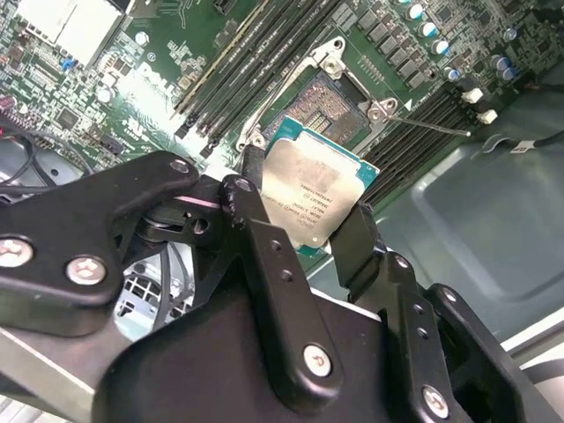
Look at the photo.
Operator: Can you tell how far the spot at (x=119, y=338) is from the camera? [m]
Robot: The depth is 0.062 meters.
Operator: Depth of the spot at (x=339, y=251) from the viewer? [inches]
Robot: About 5.7 inches.
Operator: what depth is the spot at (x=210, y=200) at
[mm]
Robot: Close to 105 millimeters.
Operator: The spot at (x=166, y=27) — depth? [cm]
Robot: I'd estimate 21.9 centimeters.
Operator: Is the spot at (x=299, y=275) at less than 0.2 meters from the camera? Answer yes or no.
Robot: Yes.
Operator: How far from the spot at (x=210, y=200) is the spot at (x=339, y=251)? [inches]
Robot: I get 2.5 inches.
